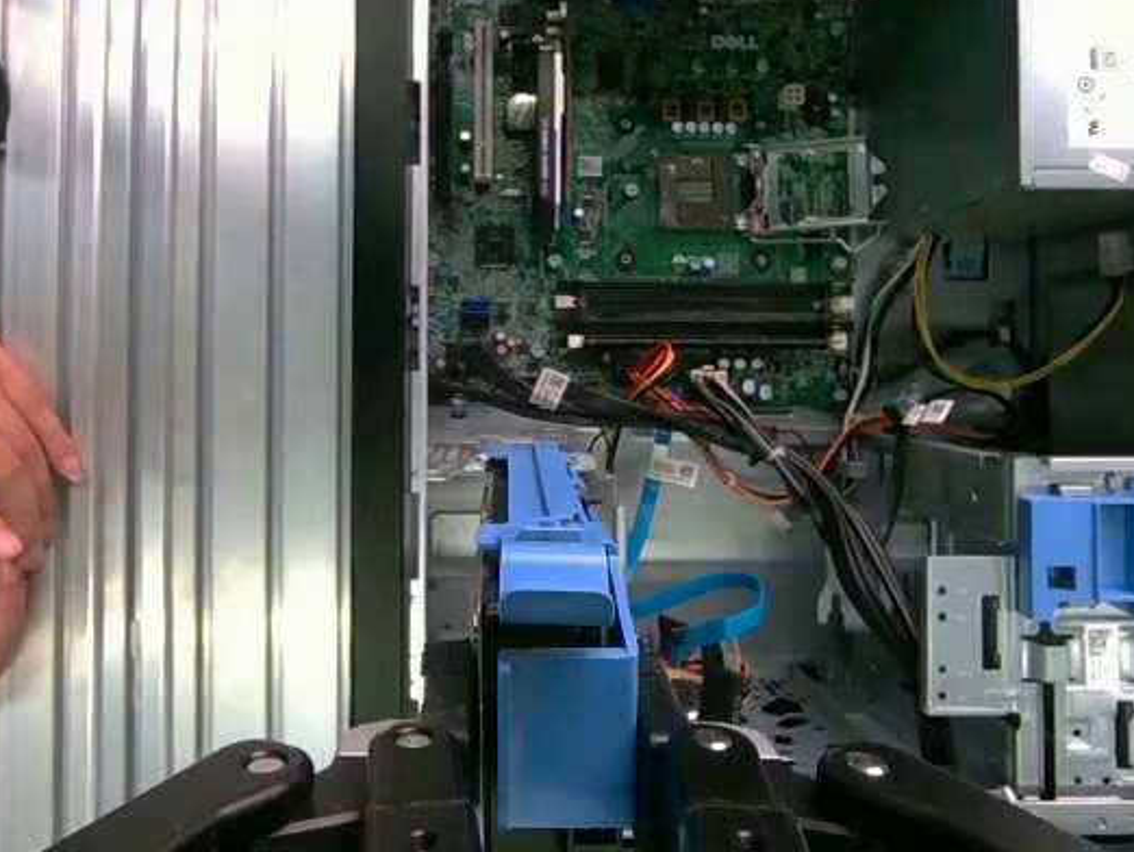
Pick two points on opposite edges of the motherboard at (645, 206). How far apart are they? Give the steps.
Actual size ~ 20.0 cm
Opposite edges: (633, 361), (662, 0)
Size in the image = sqrt((662 - 633)**2 + (361 - 0)**2) = 362 px
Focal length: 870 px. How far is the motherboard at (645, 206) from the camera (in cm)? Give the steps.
Depth = focal length * actual size / size in the image = 870 * 20.0 / 362 = 48.1 cm
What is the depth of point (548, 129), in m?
0.40
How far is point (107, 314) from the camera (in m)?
0.48
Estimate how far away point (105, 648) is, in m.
0.48
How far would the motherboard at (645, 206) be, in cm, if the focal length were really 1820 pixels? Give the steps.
Depth = focal length * actual size / size in the image = 1820 * 20.0 / 362 = 100.6 cm
